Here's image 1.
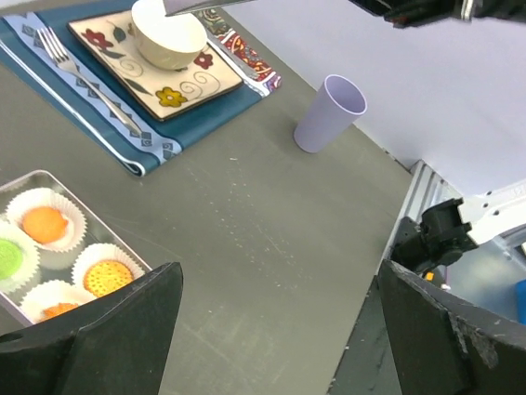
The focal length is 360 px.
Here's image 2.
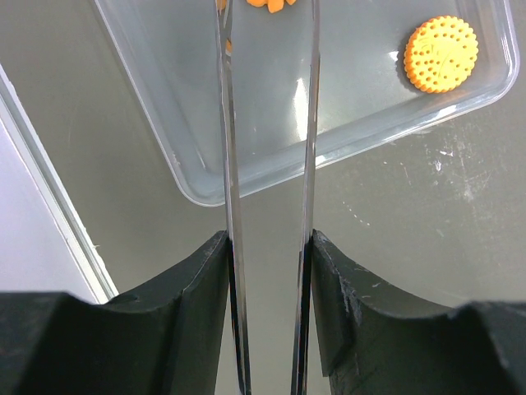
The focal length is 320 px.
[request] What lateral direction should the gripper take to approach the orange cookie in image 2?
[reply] right
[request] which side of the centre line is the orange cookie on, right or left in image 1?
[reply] left
